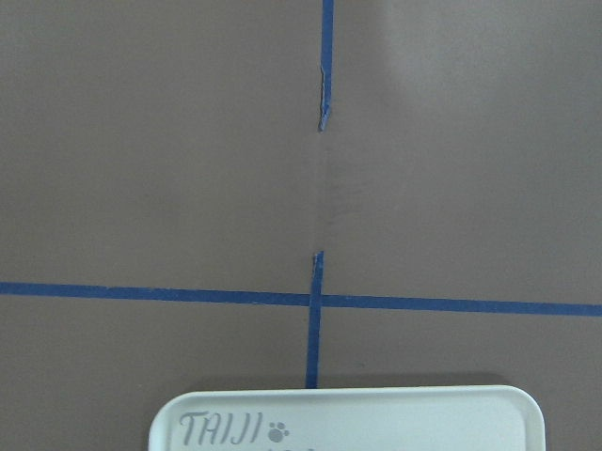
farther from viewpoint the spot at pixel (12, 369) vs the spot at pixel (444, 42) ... spot at pixel (444, 42)
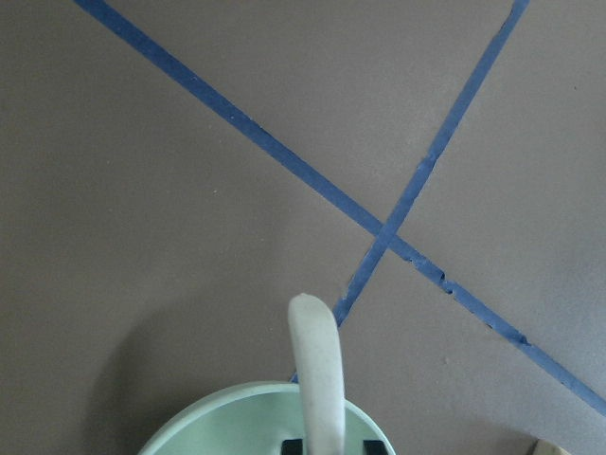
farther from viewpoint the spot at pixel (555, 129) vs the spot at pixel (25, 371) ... spot at pixel (555, 129)
